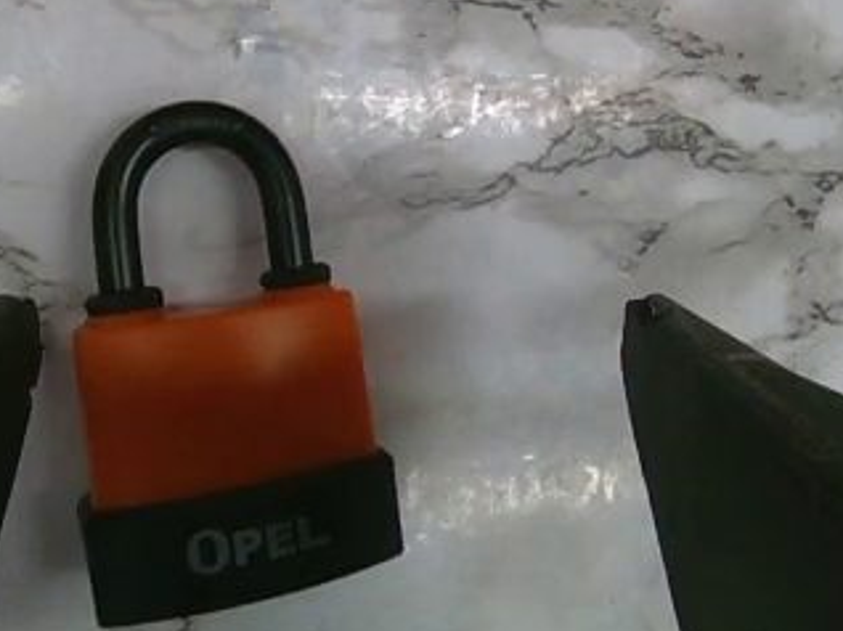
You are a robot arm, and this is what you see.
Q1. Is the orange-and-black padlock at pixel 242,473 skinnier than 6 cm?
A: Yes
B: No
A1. A

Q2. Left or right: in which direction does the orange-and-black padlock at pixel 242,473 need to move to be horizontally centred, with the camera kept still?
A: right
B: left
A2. A

